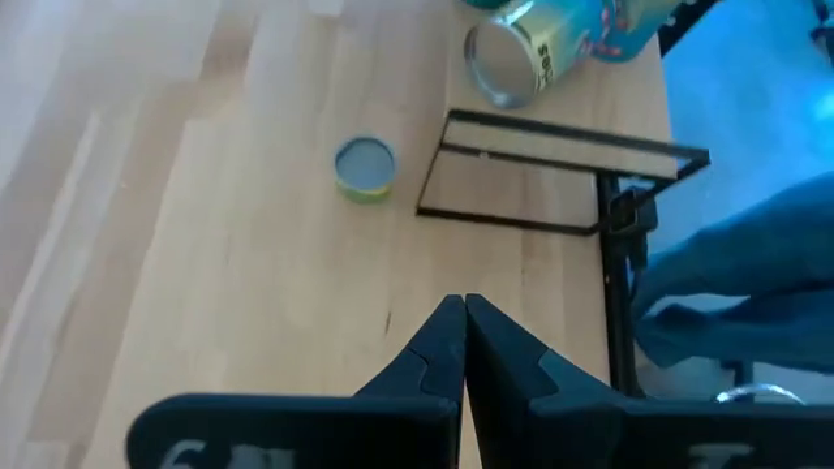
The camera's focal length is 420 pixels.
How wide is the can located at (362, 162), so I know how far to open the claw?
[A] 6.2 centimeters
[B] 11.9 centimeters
A
